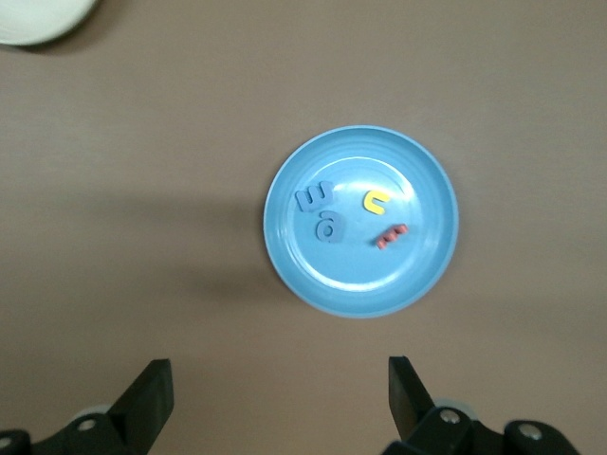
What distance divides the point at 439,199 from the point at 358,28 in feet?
0.644

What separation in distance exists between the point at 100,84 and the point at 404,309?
0.412 m

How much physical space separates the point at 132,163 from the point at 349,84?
0.819ft

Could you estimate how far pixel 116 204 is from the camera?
0.406 meters

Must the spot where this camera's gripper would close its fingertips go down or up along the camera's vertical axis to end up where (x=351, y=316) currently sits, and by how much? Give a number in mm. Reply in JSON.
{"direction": "down", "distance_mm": 32}

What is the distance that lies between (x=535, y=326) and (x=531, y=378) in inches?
2.43

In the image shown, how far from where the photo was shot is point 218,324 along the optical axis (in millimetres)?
418

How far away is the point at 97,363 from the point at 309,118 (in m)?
0.374

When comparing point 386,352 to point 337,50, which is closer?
point 337,50

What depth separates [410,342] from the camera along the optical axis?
41.3 cm

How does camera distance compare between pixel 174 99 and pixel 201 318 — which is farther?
pixel 201 318

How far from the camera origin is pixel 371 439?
0.427 metres

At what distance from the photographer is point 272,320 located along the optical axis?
416 millimetres

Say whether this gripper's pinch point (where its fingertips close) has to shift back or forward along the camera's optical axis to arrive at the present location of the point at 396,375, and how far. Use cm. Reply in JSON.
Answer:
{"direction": "back", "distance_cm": 3.1}

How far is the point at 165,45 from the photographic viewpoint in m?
0.385

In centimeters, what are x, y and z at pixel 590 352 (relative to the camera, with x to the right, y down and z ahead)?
(32.0, 13.8, 40.8)

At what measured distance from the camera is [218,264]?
1.346 ft

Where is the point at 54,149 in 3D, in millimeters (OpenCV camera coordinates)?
(-276, -88, 400)

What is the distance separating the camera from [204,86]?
1.276ft

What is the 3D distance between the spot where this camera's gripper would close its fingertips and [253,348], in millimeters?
272

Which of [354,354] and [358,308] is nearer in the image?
[358,308]

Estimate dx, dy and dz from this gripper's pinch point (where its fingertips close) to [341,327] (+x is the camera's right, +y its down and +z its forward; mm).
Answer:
(52, 51, 250)

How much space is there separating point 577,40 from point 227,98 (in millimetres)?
366

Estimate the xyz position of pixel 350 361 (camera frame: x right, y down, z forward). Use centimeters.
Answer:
(5.1, 15.1, 41.8)

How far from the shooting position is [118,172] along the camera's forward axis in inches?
15.80
